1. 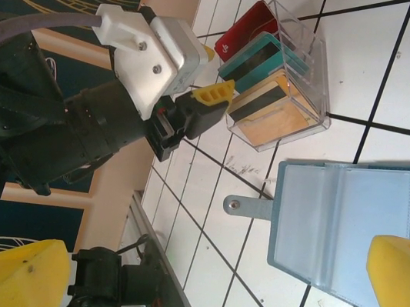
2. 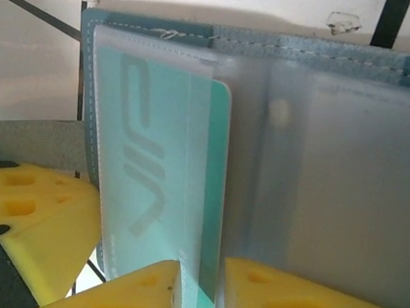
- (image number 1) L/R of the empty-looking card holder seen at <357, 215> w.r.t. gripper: right
